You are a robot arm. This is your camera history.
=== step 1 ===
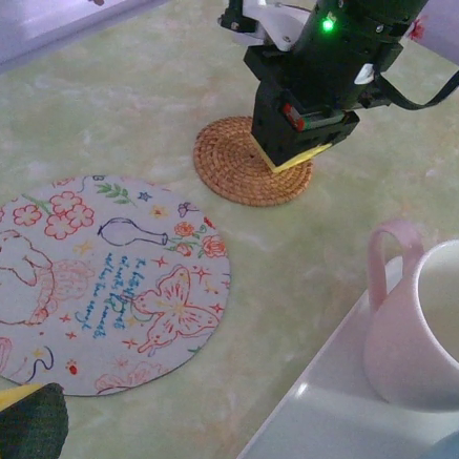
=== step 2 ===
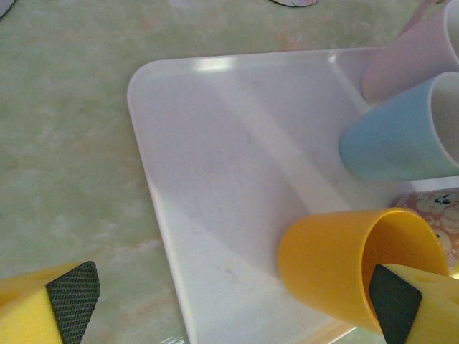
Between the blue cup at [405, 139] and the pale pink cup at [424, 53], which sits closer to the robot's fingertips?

The blue cup.

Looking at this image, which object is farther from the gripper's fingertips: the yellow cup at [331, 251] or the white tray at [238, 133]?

The white tray.

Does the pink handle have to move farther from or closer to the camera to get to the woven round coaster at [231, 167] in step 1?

Farther.

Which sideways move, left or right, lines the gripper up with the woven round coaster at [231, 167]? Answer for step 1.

Left.

